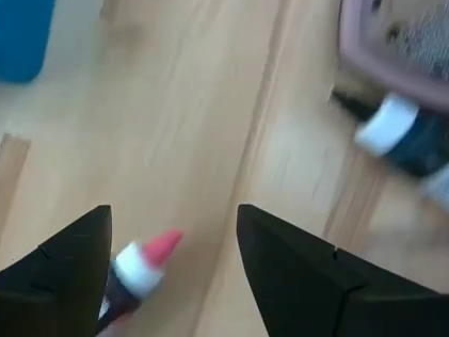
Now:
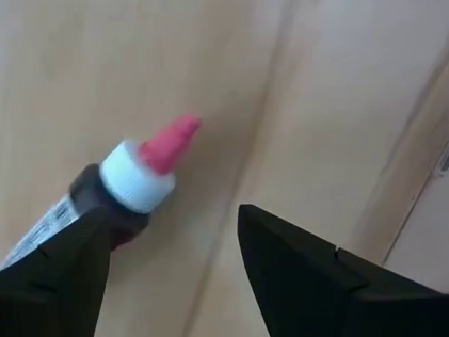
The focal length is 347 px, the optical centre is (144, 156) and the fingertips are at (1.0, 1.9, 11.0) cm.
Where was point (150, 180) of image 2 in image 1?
[147, 271]
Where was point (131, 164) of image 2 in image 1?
[136, 257]
